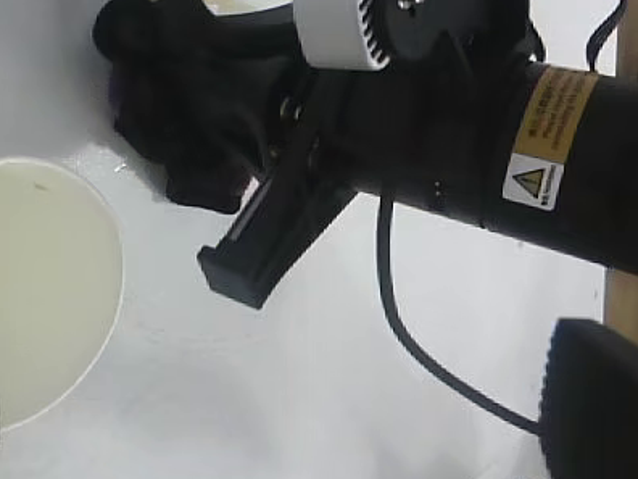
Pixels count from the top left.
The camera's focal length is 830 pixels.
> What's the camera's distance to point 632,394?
9.9 cm
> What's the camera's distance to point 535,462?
72.4 cm
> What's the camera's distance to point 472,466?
62.7 cm
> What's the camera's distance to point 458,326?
57.1 cm
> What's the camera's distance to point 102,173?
31.6 cm
